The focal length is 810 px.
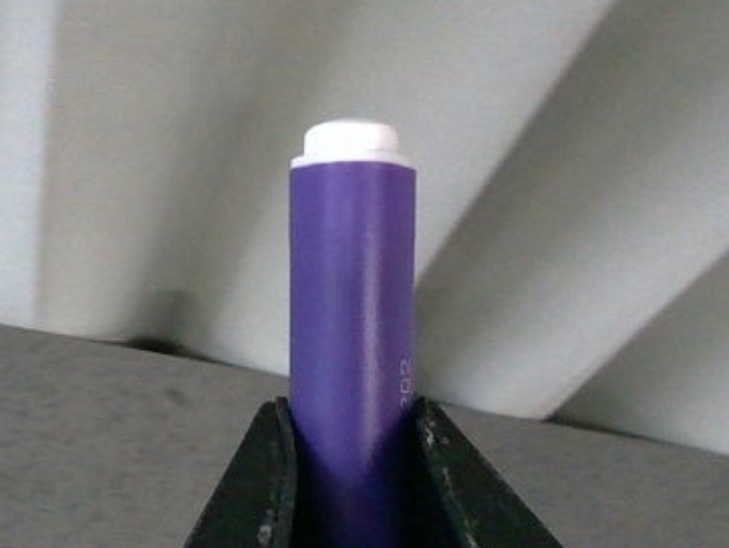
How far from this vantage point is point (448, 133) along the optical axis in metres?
0.355

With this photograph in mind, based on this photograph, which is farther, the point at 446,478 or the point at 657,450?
the point at 657,450

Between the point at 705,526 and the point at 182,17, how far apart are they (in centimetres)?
48.0

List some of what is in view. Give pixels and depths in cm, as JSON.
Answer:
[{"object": "purple pen", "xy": [353, 315], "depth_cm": 9.3}]

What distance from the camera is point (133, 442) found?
41.8cm

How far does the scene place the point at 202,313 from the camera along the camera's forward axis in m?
0.433

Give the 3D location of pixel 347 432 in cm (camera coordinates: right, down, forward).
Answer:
(-0.2, 1.8, 9.1)

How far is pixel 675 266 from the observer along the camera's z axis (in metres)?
0.442

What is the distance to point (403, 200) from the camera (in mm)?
97

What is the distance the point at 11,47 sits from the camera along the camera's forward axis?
0.291 metres

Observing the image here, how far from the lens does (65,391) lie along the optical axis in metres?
0.419

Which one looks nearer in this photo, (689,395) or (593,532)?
(593,532)

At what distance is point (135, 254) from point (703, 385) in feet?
1.231

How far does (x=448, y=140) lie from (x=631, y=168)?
0.089 m

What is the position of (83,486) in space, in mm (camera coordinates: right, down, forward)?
(-140, 106, 387)

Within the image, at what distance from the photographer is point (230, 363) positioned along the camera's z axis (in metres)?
0.475

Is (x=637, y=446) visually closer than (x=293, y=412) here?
No

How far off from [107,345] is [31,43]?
207mm
